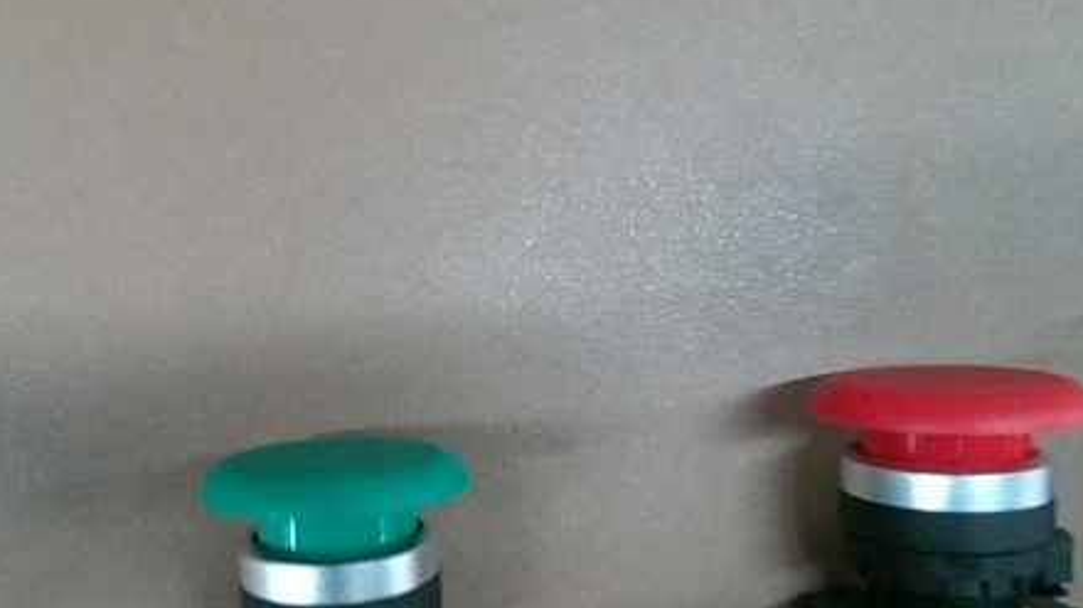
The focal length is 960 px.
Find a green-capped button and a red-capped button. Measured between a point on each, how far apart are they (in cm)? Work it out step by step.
Green-capped button: pixel (333, 498), depth ≈ 12.9 cm
Red-capped button: pixel (924, 417), depth ≈ 13.3 cm
Offset across the image ≈ 8.3 cm
Depth offset = 13.3 - 12.9 = 0.4 cm
Total distance = √(offset across the image² + depth offset²) = √(8.3² + 0.4²) = 8.3 cm
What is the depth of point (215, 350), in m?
0.16
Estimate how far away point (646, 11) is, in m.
0.16
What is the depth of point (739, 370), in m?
0.16
